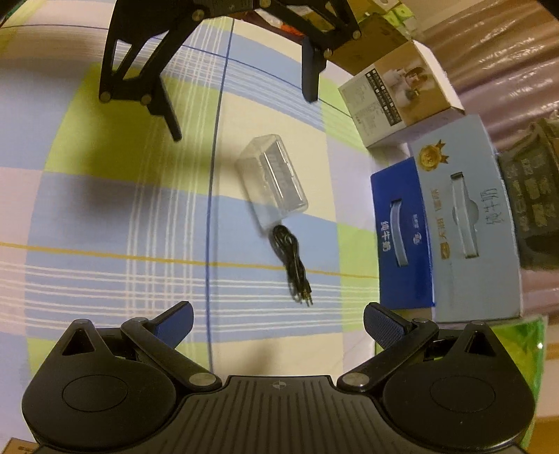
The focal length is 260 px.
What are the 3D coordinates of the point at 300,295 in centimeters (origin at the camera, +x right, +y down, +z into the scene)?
(2.5, 6.0, 28.8)

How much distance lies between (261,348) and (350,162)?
30.9 centimetres

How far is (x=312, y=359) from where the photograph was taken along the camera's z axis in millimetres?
280

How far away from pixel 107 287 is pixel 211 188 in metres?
0.138

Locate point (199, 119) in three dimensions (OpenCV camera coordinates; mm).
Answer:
(-87, -135, 257)

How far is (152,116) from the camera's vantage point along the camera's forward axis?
22.5 cm

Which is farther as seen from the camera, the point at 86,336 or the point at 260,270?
the point at 260,270

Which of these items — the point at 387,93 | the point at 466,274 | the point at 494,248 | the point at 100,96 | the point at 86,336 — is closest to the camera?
the point at 86,336

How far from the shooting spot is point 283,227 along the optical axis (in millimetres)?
284

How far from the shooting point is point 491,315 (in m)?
0.228

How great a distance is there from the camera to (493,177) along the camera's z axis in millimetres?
242

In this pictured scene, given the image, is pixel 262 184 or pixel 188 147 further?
pixel 262 184

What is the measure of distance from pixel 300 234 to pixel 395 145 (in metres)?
0.340

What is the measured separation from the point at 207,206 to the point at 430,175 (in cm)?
30.6

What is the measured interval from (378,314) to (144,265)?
183 millimetres

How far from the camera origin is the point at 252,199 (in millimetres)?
274

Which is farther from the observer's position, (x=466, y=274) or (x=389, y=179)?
(x=389, y=179)

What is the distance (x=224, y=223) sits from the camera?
0.253 metres

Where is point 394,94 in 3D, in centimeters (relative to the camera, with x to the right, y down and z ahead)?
(19.1, -24.3, 35.0)

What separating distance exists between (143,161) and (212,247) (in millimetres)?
107

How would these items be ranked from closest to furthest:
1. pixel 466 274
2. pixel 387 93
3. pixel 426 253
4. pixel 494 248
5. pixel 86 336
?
pixel 86 336
pixel 494 248
pixel 466 274
pixel 426 253
pixel 387 93

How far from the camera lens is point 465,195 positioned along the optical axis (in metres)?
0.275

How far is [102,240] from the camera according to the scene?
0.182 metres
